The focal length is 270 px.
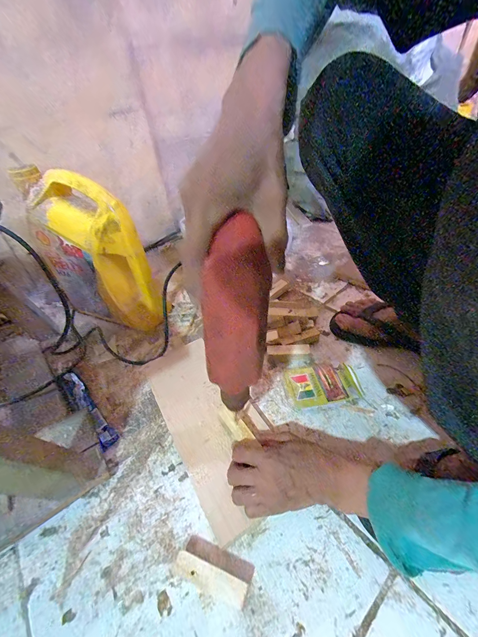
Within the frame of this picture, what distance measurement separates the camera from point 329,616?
256 millimetres

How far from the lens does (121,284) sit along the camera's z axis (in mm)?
531

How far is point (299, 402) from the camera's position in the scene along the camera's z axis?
421 millimetres

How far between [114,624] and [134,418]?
0.726 feet

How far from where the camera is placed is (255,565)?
11.32 inches

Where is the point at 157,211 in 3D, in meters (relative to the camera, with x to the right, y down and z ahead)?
(-0.234, -0.309, 0.791)

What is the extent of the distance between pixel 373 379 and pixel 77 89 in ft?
2.258

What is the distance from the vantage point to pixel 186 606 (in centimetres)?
27.0

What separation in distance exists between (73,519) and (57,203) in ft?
1.541

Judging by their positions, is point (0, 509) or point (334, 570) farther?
point (0, 509)

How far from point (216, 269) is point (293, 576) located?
0.317 meters

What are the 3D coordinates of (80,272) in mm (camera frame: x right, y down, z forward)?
(-307, -89, 529)

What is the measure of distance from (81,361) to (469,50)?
2.133 feet

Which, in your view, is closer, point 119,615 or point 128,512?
point 119,615

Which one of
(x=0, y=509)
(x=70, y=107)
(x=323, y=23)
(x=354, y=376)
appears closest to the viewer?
(x=323, y=23)

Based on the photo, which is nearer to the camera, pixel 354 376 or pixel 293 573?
pixel 293 573

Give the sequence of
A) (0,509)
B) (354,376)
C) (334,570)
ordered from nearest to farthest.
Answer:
(334,570) < (0,509) < (354,376)

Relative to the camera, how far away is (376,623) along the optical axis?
252mm

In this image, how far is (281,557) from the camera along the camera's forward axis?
0.957ft

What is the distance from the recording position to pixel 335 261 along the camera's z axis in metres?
0.748

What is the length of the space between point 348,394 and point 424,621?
234 millimetres

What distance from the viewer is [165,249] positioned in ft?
2.802

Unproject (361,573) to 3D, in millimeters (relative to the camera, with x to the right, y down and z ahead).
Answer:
(123, 257, 276)
